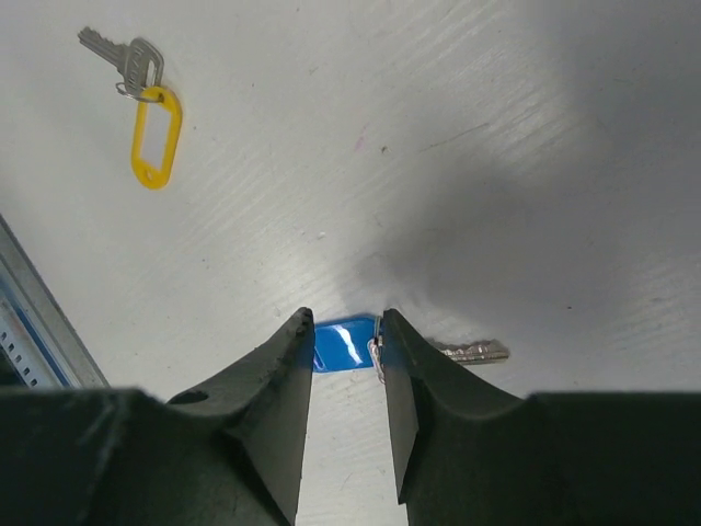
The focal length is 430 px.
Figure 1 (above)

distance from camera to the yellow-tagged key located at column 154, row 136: 194 millimeters
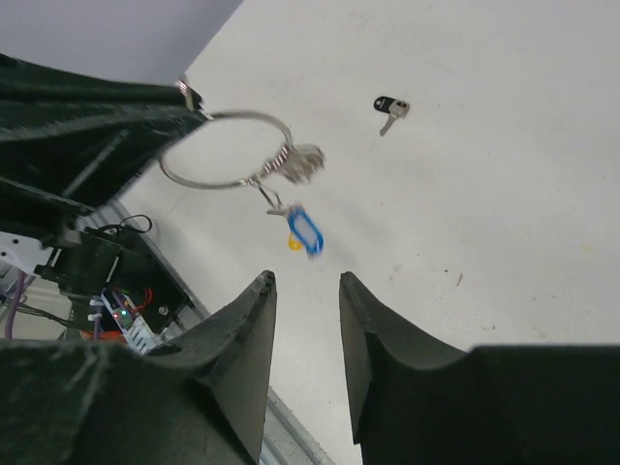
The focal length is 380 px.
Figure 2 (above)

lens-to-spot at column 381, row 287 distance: 428 millimeters
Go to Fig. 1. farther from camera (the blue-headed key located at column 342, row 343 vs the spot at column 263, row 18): The blue-headed key located at column 342, row 343
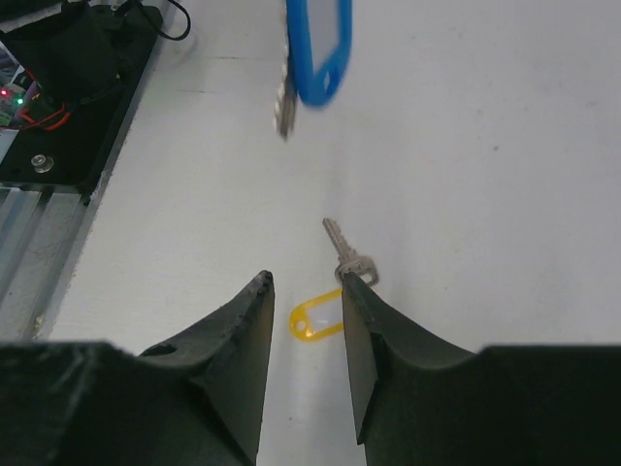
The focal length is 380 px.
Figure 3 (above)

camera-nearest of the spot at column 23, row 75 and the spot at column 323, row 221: The spot at column 323, row 221
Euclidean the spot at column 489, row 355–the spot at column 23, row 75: 415 millimeters
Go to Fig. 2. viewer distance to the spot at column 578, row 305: 348 millimeters
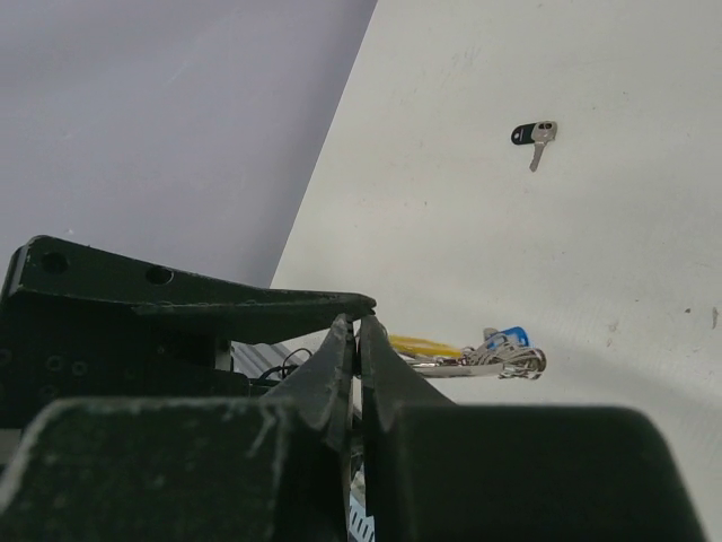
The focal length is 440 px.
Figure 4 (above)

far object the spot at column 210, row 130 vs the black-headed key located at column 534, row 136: The spot at column 210, row 130
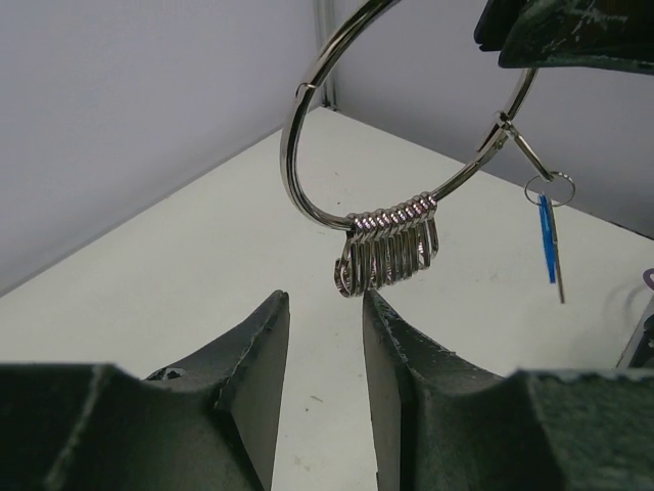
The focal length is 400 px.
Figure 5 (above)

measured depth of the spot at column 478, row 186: 680 millimeters
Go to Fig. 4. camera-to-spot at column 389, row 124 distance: 650 millimeters
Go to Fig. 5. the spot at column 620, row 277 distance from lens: 532 millimeters
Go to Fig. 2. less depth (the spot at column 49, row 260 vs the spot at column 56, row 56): The spot at column 49, row 260
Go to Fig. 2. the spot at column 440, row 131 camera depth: 459 millimeters
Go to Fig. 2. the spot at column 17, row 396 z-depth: 31 millimeters
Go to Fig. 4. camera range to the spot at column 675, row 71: 375 millimeters
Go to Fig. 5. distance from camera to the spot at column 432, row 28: 689 millimeters
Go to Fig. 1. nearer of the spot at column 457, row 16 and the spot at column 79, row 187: The spot at column 457, row 16
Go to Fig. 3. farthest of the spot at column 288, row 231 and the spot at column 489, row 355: The spot at column 288, row 231
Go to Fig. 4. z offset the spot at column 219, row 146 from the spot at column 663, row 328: 394 millimeters
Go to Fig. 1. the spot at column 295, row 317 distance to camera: 129 millimeters
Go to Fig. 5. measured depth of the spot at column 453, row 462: 49 millimeters
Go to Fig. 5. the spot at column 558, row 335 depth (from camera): 485 millimeters
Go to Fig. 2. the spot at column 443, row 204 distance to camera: 430 millimeters
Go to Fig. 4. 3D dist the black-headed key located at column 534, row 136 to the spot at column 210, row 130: 506 millimeters
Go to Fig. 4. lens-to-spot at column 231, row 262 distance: 797 millimeters
